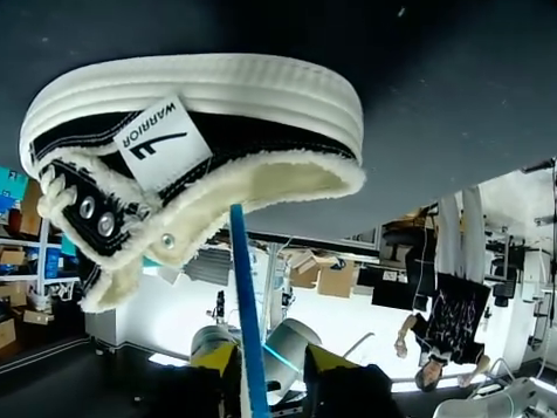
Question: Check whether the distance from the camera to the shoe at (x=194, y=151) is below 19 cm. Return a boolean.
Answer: true

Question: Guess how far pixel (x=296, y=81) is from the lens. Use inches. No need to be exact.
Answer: Maybe 4 in.

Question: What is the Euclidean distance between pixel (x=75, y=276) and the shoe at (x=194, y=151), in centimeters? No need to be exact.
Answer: Around 361 cm.

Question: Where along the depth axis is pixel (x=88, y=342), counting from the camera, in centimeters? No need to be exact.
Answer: 278 cm, roughly.

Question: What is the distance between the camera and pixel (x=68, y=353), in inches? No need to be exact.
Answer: Its depth is about 90 in.

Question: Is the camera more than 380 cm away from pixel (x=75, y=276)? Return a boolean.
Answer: false

